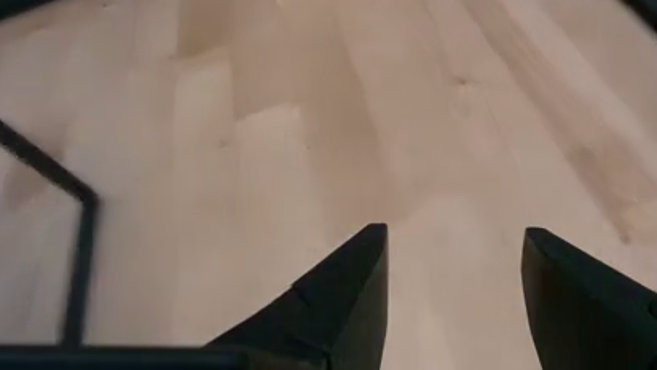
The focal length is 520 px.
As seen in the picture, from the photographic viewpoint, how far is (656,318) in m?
0.063

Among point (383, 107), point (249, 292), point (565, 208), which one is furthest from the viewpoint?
point (383, 107)

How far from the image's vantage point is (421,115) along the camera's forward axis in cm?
32.3

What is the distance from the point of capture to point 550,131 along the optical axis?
0.926ft

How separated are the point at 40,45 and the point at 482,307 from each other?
511 mm

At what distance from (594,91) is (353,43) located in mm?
180

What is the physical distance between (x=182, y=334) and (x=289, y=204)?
9.0 centimetres

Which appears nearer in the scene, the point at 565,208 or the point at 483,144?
the point at 565,208

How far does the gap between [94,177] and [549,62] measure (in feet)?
1.072

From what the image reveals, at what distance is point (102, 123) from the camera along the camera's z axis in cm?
43.4

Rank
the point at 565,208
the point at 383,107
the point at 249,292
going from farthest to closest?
the point at 383,107, the point at 249,292, the point at 565,208

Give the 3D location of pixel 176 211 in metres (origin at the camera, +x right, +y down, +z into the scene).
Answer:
(-0.096, 0.016, 0.349)

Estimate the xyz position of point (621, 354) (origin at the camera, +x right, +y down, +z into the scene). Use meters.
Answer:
(0.038, 0.022, 0.063)

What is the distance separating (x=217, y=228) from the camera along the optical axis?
327mm

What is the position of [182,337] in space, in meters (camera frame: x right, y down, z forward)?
(-0.076, 0.080, 0.291)

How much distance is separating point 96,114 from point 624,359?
450 millimetres

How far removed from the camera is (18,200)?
0.412 m

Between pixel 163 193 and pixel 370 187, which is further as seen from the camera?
pixel 163 193

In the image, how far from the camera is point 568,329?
0.079 metres

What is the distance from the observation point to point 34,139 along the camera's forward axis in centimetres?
45.3

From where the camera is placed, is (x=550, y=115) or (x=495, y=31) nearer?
(x=550, y=115)

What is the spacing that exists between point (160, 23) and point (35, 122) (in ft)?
0.446

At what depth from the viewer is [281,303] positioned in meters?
0.073
